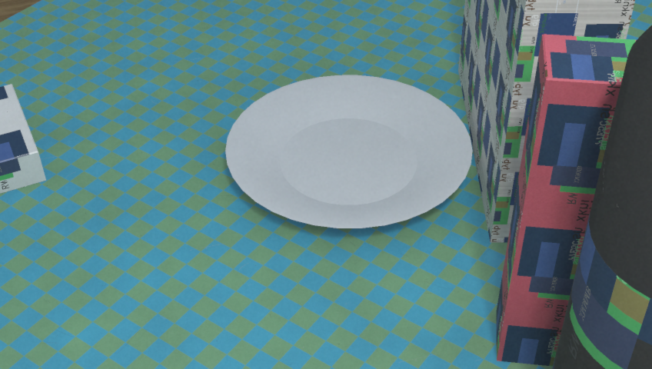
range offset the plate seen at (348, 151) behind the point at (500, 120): 105 mm
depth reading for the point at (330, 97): 697 mm
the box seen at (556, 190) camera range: 433 mm
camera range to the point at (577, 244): 454 mm
